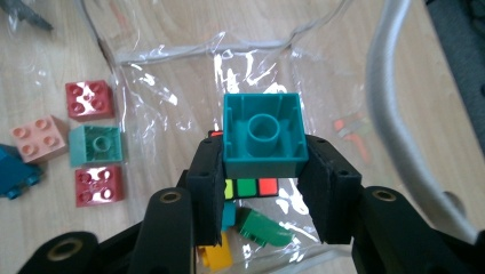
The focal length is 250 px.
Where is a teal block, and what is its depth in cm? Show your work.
Location: (95, 140)
Endpoints: (93, 125), (97, 162)
Apparent size = √((97 - 93)² + (162 - 125)²) = 37 px
Physical size ≈ 3.1 cm
Depth = focal length · physical size / apparent size = 250 · 3.1 / 37 = 20.9 cm
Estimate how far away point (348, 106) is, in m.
0.297
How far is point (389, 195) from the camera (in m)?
0.065
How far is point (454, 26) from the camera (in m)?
1.275
